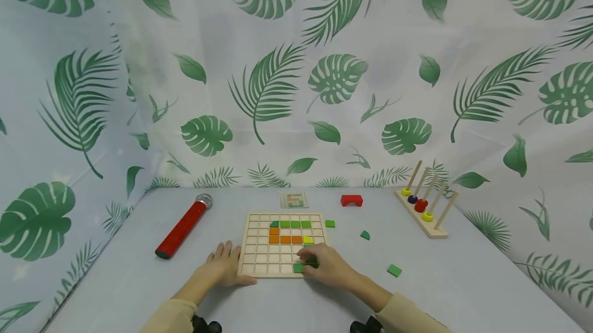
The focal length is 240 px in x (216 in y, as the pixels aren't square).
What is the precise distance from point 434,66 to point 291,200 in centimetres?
55.5

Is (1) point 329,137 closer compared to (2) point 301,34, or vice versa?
(2) point 301,34

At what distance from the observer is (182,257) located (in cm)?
55.9

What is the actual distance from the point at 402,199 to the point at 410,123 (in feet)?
0.90

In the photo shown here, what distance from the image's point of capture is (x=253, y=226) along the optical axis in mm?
661

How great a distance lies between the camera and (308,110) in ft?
2.16

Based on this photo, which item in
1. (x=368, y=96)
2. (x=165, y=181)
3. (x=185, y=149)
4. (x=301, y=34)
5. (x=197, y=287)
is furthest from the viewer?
(x=165, y=181)

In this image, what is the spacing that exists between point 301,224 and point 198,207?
300 millimetres

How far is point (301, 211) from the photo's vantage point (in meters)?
0.73

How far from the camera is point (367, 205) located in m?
0.77

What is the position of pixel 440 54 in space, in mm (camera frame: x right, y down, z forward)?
(340, -293, 590)

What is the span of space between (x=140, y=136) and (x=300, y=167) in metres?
0.47

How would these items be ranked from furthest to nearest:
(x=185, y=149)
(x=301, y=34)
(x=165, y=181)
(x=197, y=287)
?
(x=165, y=181) → (x=185, y=149) → (x=301, y=34) → (x=197, y=287)

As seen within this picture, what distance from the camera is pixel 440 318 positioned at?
1.588 feet

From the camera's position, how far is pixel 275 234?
2.094ft

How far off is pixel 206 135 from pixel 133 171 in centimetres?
23.6

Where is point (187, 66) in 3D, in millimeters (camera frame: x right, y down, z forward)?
(-265, -270, 574)

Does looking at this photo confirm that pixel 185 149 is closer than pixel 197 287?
No

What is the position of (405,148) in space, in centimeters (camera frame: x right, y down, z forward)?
(33.4, -6.3, 75.5)

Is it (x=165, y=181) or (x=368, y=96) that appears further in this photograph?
(x=165, y=181)

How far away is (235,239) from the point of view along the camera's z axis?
61.6cm

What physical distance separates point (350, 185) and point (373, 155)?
15.5 cm

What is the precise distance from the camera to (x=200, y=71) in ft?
1.95
